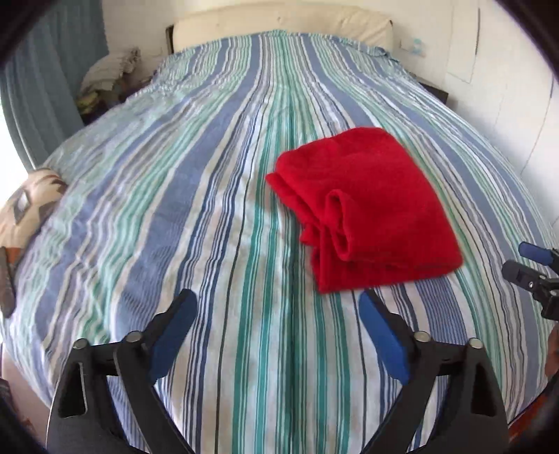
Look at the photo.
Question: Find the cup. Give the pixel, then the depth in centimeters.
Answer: not in this picture

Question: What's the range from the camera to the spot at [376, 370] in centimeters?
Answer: about 14.1 cm

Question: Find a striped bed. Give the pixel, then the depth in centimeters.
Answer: [209, 192], 28.3 cm

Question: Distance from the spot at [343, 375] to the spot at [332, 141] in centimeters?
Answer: about 29.6 cm

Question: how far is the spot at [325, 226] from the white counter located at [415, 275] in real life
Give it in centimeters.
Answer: not found

